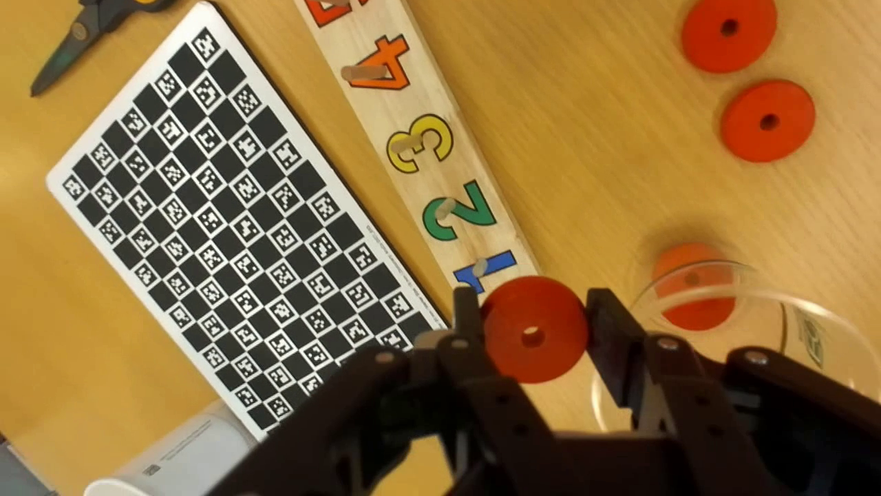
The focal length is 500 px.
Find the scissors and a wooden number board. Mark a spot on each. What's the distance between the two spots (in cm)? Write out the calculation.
Scissors: pixel (84, 29), depth ≈ 32.0 cm
Wooden number board: pixel (365, 32), depth ≈ 26.9 cm
Difference in the image plane ≈ 18.8 cm
Depth difference = 32.0 - 26.9 = 5.1 cm
Straight-line distance = √(difference in the image plane² + depth difference²) = √(18.8² + 5.1²) = 19.5 cm
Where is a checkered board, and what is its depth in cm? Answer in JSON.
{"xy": [197, 187], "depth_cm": 33.9}
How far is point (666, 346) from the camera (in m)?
0.126
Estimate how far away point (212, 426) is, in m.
0.392
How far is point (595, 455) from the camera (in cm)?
9.1
